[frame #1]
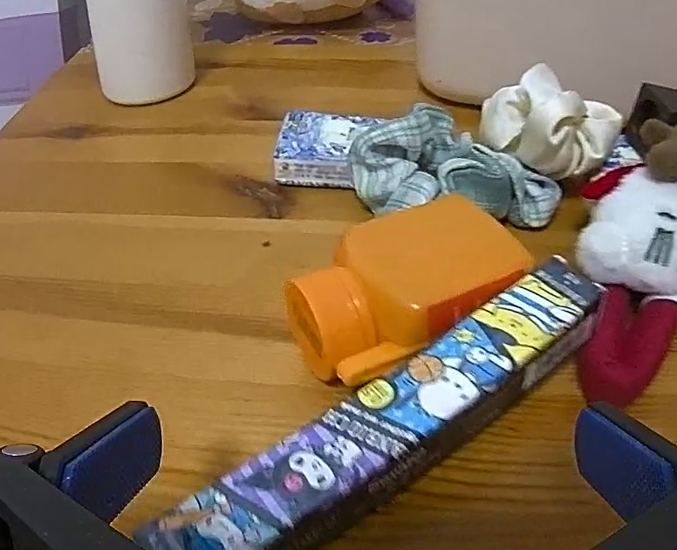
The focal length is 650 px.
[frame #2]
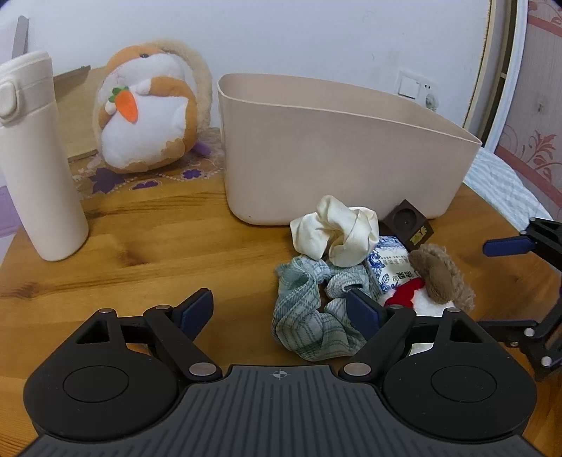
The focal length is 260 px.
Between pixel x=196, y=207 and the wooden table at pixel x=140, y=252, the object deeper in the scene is pixel x=196, y=207.
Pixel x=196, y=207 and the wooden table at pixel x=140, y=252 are 80 mm apart.
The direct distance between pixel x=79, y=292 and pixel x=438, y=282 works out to 264 mm.
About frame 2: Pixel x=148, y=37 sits 304 mm from the camera.
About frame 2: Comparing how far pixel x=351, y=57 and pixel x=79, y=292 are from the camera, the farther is pixel x=351, y=57.
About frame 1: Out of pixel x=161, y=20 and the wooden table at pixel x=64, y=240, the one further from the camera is pixel x=161, y=20.
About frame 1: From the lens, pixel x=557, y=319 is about 201 mm away.
